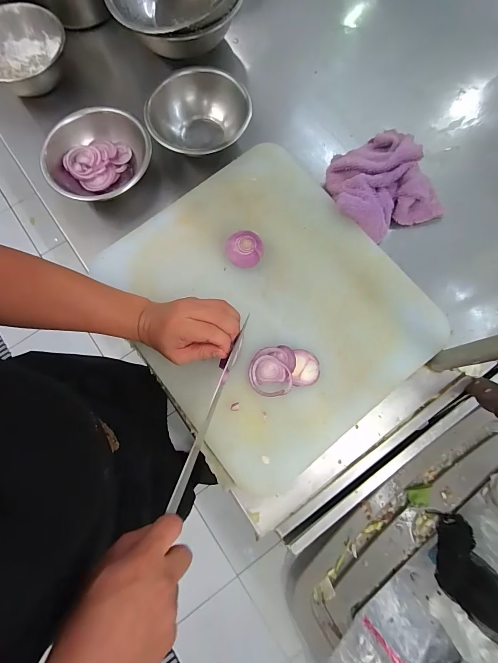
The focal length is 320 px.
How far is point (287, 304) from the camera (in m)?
0.41
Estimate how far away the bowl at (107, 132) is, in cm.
47.5
